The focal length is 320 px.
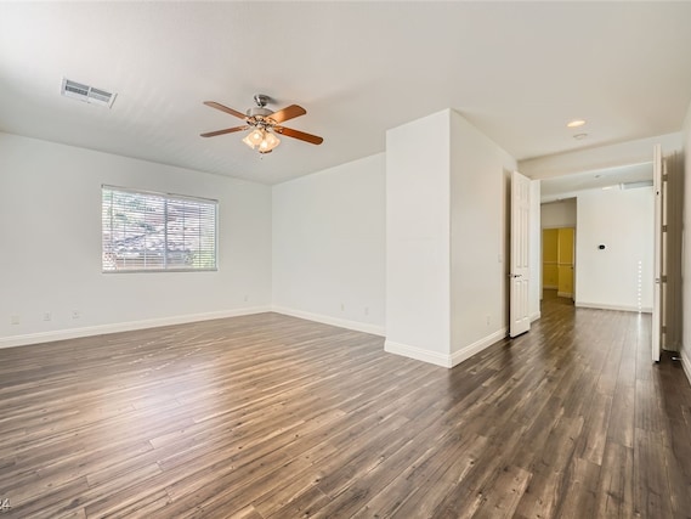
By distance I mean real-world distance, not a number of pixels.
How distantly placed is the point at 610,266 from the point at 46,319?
11.0 meters

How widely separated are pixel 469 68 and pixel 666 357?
13.5ft

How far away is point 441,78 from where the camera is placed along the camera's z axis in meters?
2.86

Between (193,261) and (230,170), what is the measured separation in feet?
6.06

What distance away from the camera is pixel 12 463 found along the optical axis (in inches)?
69.2

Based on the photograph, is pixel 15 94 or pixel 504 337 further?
pixel 504 337

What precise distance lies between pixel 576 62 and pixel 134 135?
4872 millimetres

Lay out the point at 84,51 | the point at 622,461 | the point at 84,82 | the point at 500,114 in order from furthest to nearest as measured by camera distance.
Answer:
1. the point at 500,114
2. the point at 84,82
3. the point at 84,51
4. the point at 622,461

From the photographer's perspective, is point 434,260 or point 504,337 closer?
point 434,260

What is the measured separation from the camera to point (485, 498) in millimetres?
1624

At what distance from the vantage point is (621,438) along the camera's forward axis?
2219mm

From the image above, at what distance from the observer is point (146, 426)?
221cm

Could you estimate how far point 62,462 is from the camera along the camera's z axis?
1783 millimetres

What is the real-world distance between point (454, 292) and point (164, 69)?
3.53 metres

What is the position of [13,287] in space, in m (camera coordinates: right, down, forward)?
(-4.48, 0.38, 4.05)

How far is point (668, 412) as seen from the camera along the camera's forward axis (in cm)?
259

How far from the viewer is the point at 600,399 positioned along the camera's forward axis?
9.21 feet

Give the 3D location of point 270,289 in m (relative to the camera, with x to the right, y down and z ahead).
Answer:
(-1.70, 0.68, 7.02)

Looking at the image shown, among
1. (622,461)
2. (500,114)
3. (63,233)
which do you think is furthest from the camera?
(63,233)

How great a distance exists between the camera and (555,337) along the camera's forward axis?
4.91 m

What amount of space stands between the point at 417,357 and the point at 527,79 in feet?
9.78

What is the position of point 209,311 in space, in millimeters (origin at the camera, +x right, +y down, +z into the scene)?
(-2643, 1009, 6002)

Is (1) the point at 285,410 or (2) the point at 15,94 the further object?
(2) the point at 15,94
